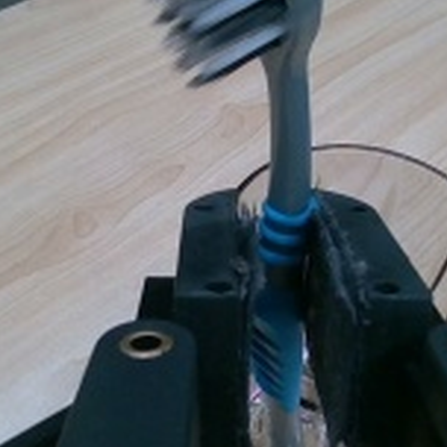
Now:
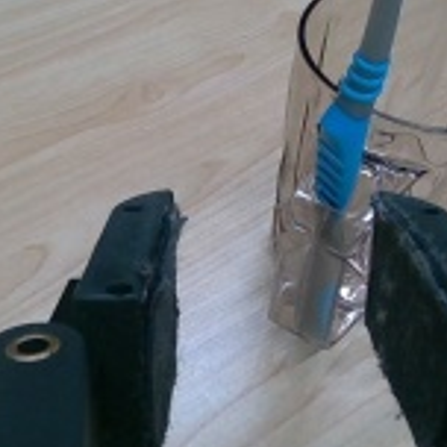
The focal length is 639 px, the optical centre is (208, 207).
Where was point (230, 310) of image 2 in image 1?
out of view
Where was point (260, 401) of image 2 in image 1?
out of view
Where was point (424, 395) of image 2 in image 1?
on the gripper
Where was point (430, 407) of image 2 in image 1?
on the gripper
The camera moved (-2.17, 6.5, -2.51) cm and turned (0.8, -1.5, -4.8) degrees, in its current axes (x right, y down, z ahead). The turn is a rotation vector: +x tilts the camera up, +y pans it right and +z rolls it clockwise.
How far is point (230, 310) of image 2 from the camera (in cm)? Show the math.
Match in image 1: out of view, so can't triangulate
Estimated depth: about 24.2 cm
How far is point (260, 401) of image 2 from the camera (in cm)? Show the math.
Match in image 1: out of view, so can't triangulate
Estimated depth: about 21.9 cm
